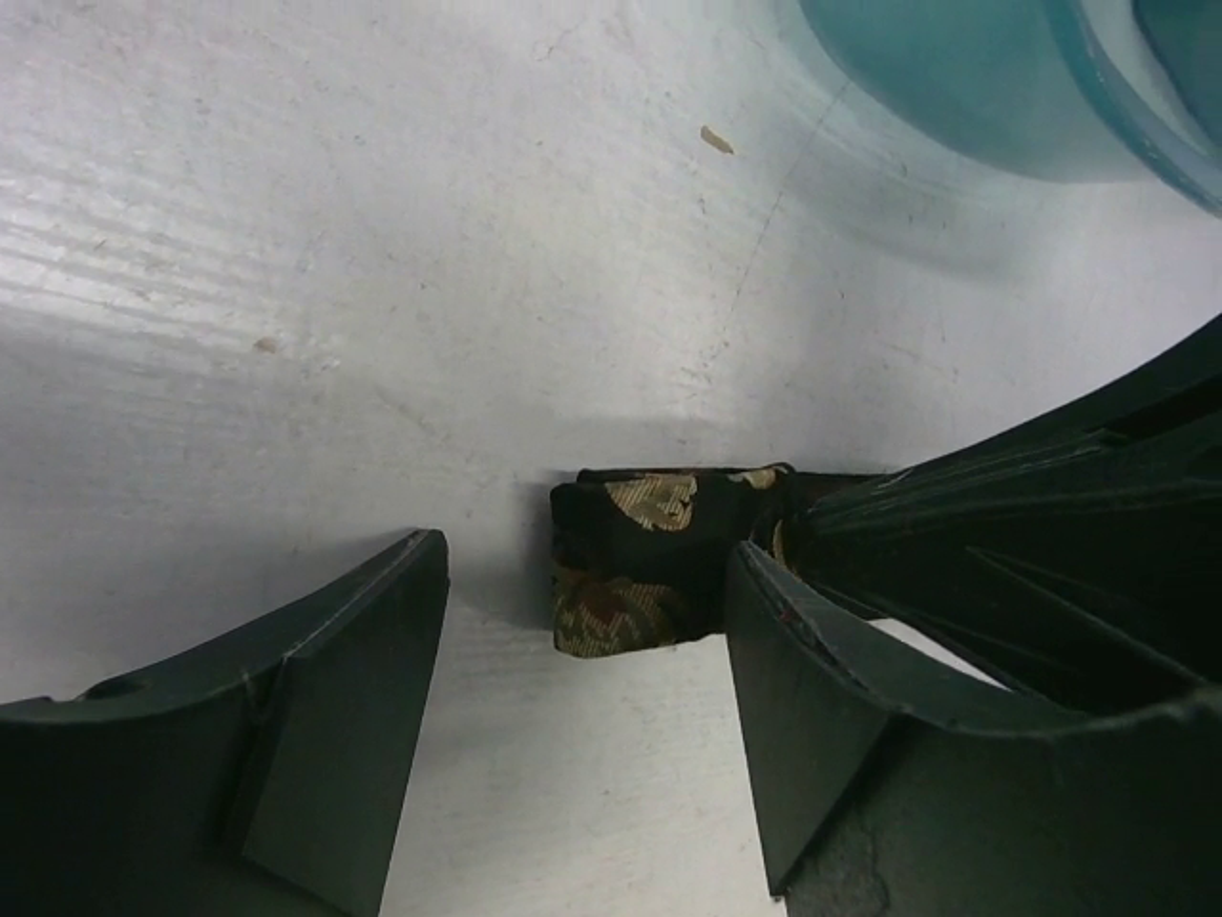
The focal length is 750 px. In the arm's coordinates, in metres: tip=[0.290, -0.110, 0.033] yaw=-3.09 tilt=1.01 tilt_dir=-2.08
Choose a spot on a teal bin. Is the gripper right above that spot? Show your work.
Teal bin: pixel (1054, 90)
Spot straight below the gripper: (581, 553)
Gap right in the image ≈ 0.084 m
Gap up in the image ≈ 0.096 m
Image right, in the arm's axes = (cos(yaw), sin(yaw)) = (cos(-3.09), sin(-3.09)) = (-0.999, -0.052)
Image up, in the arm's axes = (-sin(yaw), cos(yaw)) = (0.052, -0.999)
Move = gap right × image right + gap up × image up = 0.084 × (-0.999, -0.052) + 0.096 × (0.052, -0.999) = (-0.079, -0.100) m
New position = tip + move = (0.290, -0.110) + (-0.079, -0.100) = (0.211, -0.210) m
Distance to move = √((-0.079)² + (-0.100)²) = 0.127 m
Lined up (within 0.02 m)? 0.127 ≥ 0.02, so no
